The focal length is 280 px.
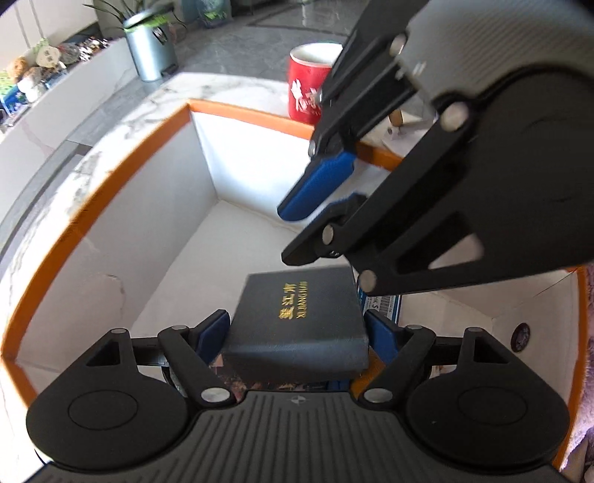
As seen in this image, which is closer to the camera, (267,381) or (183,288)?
(267,381)

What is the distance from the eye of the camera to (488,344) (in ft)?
0.24

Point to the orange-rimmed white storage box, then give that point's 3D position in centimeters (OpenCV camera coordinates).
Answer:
[111,185], at (-11.8, -3.9, 14.3)

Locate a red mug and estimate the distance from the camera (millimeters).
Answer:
[307, 86], 260 millimeters

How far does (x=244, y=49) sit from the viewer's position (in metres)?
1.37

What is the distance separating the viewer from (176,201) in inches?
8.39

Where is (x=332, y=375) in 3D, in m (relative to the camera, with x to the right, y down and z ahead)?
(0.015, 0.056, 0.111)

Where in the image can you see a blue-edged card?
(382, 308)

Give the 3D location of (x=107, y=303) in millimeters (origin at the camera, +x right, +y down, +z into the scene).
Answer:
(-145, 43, 173)

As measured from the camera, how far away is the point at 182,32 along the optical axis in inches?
62.65

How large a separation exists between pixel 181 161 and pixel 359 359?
0.19 meters

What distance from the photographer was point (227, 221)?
0.23 m

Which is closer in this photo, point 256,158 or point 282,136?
point 282,136

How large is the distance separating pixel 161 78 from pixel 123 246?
158.0cm

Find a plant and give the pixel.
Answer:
(128, 9)

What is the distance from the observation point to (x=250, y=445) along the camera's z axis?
0.140 feet

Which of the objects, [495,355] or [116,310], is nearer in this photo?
[495,355]

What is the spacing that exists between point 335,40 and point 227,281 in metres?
1.91

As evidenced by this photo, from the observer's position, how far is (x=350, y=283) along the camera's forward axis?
0.13 m

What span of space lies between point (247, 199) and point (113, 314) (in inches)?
6.02

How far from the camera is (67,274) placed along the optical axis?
129 millimetres
